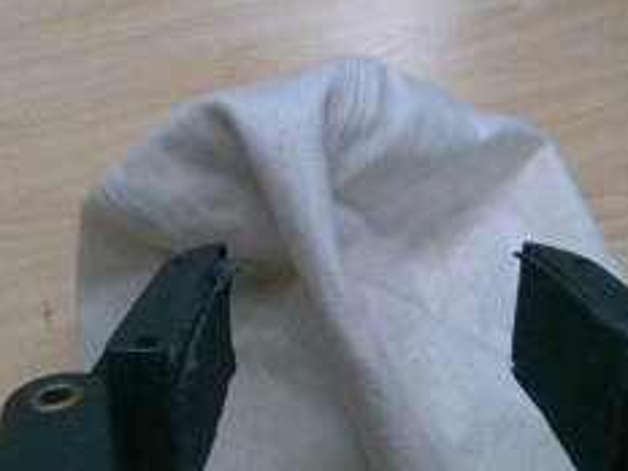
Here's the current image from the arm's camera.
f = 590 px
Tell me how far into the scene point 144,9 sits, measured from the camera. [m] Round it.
~0.36 m.
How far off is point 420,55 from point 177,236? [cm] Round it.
~24 cm.
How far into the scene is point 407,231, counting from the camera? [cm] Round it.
~21 cm.
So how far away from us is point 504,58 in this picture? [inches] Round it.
~14 in.
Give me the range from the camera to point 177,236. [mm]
~163 mm.
